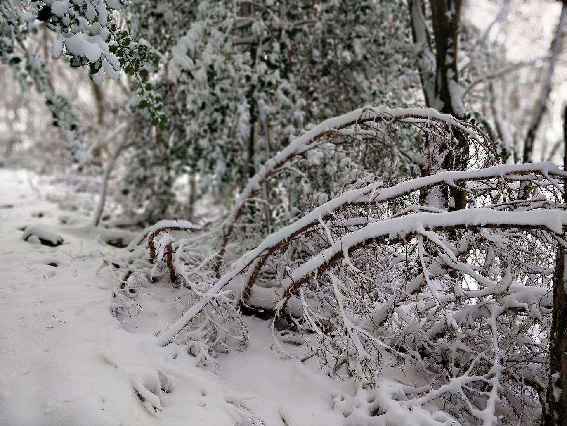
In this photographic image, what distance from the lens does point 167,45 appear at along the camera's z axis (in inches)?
204

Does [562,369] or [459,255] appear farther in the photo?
[459,255]

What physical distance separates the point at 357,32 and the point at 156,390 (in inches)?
203

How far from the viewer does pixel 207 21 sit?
470 centimetres

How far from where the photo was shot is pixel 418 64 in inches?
195

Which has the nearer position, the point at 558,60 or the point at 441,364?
the point at 441,364

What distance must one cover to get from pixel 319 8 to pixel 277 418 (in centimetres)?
596

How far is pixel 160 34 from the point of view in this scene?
5.38 meters

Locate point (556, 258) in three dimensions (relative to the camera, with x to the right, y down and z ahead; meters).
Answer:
(1.61, 0.27, 2.15)

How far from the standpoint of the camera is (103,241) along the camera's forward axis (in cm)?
500

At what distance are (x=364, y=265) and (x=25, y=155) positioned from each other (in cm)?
1394

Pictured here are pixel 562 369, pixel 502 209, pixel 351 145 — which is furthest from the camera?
pixel 351 145

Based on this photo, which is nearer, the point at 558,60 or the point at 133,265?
the point at 133,265

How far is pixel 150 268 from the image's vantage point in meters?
3.53

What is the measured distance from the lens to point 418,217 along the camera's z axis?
2201 mm

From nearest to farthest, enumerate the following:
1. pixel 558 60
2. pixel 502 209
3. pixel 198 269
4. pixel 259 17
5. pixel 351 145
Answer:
pixel 502 209 → pixel 198 269 → pixel 351 145 → pixel 259 17 → pixel 558 60

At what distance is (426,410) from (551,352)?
0.82 meters

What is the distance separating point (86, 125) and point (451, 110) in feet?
29.2

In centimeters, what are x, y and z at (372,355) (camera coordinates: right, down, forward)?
(64, 103, 263)

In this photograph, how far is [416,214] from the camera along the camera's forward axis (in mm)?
2240

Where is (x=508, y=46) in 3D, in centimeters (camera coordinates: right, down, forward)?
(740, -547, 1199)

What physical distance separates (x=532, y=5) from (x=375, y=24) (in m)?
9.59

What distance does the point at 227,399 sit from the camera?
2.34m
